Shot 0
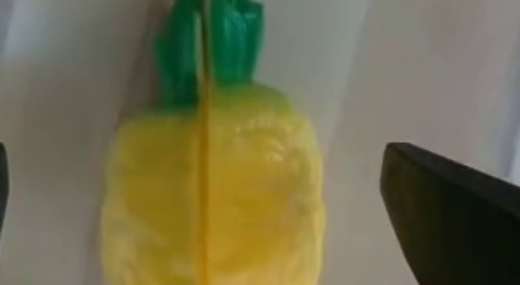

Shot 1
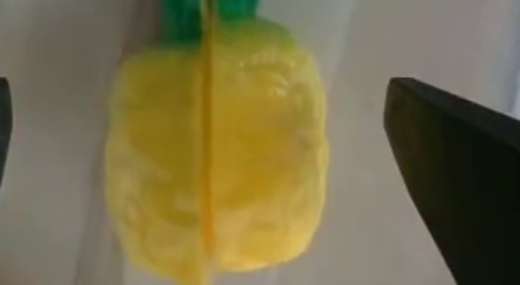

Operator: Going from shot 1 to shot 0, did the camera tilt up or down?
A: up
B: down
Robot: A
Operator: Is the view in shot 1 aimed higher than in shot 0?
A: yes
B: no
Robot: B
